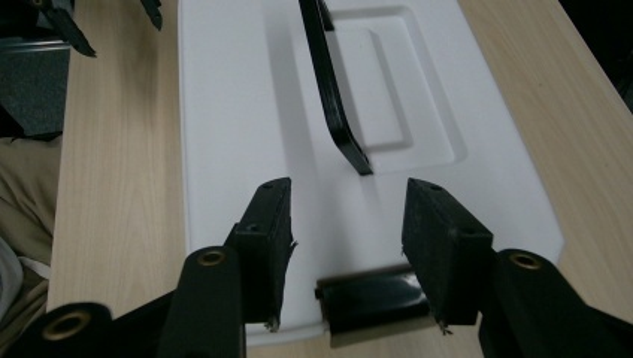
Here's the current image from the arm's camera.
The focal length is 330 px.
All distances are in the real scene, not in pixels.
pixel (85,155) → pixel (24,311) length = 18.4 centimeters
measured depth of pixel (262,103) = 17.9 centimeters
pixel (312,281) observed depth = 14.1 centimeters
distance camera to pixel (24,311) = 33.9 centimeters
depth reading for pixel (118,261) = 27.8 centimeters
